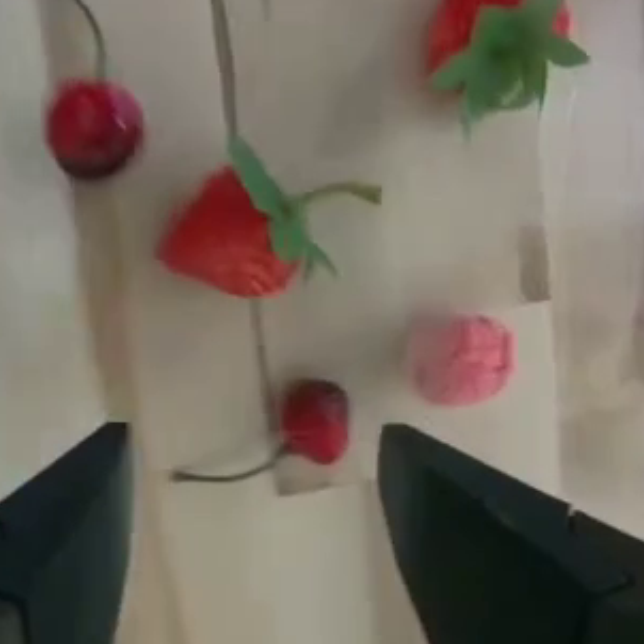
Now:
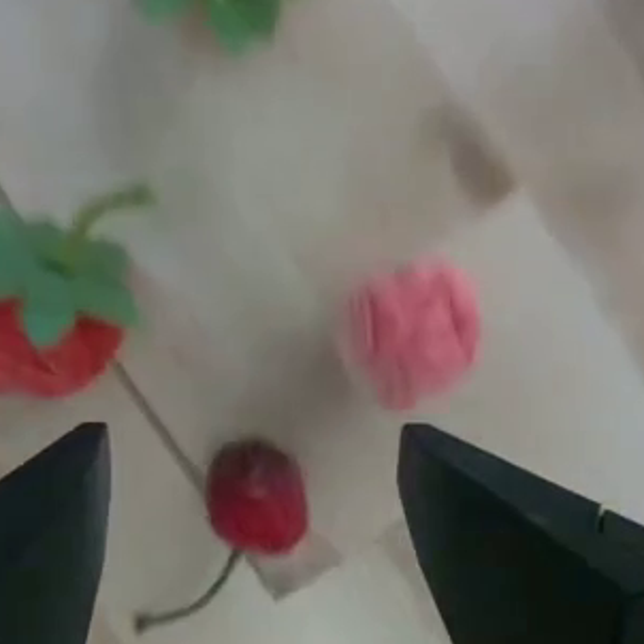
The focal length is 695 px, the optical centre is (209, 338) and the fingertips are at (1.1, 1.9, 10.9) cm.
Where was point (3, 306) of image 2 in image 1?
[263, 220]
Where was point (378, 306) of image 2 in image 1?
[465, 335]
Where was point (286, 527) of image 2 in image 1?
[335, 449]
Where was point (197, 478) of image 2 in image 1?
[268, 389]
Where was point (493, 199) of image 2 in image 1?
[531, 300]
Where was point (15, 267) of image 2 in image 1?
[269, 196]
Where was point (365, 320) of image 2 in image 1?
[453, 340]
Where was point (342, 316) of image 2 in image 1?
[430, 328]
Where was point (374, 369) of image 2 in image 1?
[443, 373]
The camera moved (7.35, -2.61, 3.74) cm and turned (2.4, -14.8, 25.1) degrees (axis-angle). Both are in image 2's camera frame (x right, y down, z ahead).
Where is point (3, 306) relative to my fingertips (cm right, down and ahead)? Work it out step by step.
Match in image 1: (263, 220)
Lens distortion: small
Without the rotation = (263, 220) rotated by (-2.4, 14.8, -25.1) degrees = (392, 192)
Disparity in x = 392 - 3 = 389 px
Pixels from centre = 392 - 209 = 183 px
Depth = (focal length × move right - pixels from centre × move ahead) / disparity = (695 × 7.35 - 183 × 3.74) / 389 = (5108.25 - 684.42) / 389 = 4423.83 / 389 = 11.4 cm
Right of the camera = (x - centre x) × depth / focal length = (3 - 209) × 11.4 / 695 = -3.4 cm
Down from the camera = (y - centre y) × depth / focal length = (306 - 338) × 11.4 / 695 = -0.5 cm
Offset = (right, down, depth) - fingertips = (-3.4, -0.5, 11.4) - (1.1, 1.9, 10.9) = (-4.5, -2.4, 0.5) cm
Between the fingers? no
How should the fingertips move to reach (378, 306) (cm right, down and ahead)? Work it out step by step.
Match in image 1: (465, 335)
Lens distortion: small
Without the rotation = (465, 335) rotated by (-2.4, 14.8, -25.1) degrees = (664, 199)
Disparity in x = 664 - 378 = 286 px
Pixels from centre = 664 - 209 = 455 px
Depth = (focal length × move right - pixels from centre × move ahead) / disparity = (695 × 7.35 - 455 × 3.74) / 286 = (5108.25 - 1701.7) / 286 = 3406.55 / 286 = 11.9 cm
Right of the camera = (x - centre x) × depth / focal length = (378 - 209) × 11.9 / 695 = 2.9 cm
Down from the camera = (y - centre y) × depth / focal length = (306 - 338) × 11.9 / 695 = -0.5 cm
Offset = (right, down, depth) - fingertips = (2.9, -0.5, 11.9) - (1.1, 1.9, 10.9) = (1.8, -2.4, 1.0) cm
Between the fingers? no
